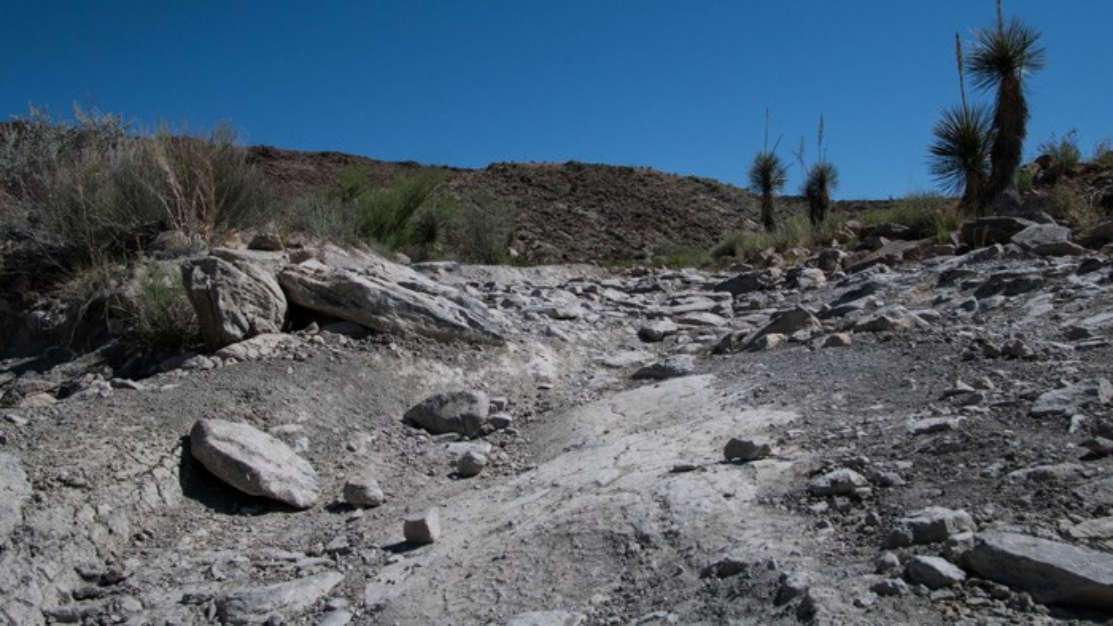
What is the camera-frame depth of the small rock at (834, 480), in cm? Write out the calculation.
Edges: (808, 485), (868, 481)
Real size across the line of sight ≈ 19.7 cm
Apparent size = √((868 - 808)² + (485 - 481)²) = 60 px
Focal length ≈ 910 px
Distance from the camera = focal length · real size / apparent size = 910 · 19.7 / 60 = 298.8 cm
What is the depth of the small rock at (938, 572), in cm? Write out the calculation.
Edges: (904, 568), (966, 576)
Real size across the line of sight ≈ 15.7 cm
Apparent size = √((966 - 904)² + (576 - 568)²) = 63 px
Distance from the camera = focal length · real size / apparent size = 910 · 15.7 / 63 = 226.8 cm
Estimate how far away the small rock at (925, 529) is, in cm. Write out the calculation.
Edges: (885, 537), (977, 527)
Real size across the line of sight ≈ 25.4 cm
Apparent size = √((977 - 885)² + (537 - 527)²) = 93 px
Distance from the camera = focal length · real size / apparent size = 910 · 25.4 / 93 = 248.5 cm
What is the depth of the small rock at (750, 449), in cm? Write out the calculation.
Edges: (722, 450), (771, 449)
Real size across the line of sight ≈ 19.2 cm
Apparent size = √((771 - 722)² + (450 - 449)²) = 49 px
Distance from the camera = focal length · real size / apparent size = 910 · 19.2 / 49 = 356.6 cm
